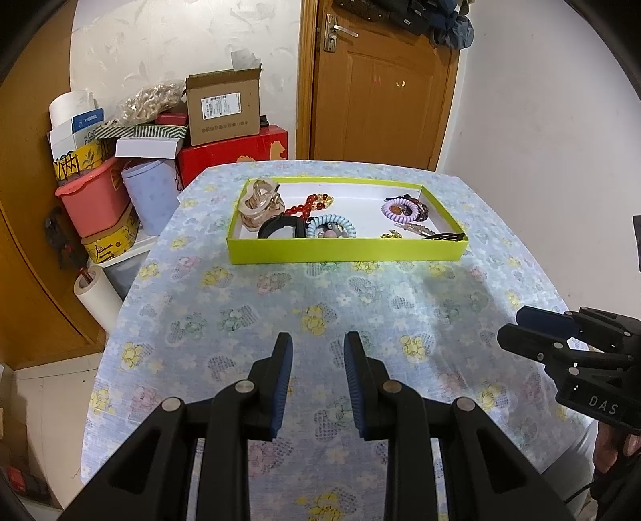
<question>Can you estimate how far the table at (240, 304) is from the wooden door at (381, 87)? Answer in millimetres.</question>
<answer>1151 mm.</answer>
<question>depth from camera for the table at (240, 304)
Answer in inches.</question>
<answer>8.5 in.</answer>
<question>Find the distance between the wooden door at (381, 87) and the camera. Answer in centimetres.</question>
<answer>85.9 cm.</answer>
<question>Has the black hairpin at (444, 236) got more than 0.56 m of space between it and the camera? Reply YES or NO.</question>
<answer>NO.</answer>
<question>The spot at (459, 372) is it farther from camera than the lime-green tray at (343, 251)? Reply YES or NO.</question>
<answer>NO.</answer>
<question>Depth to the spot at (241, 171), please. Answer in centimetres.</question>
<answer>43.7 cm.</answer>
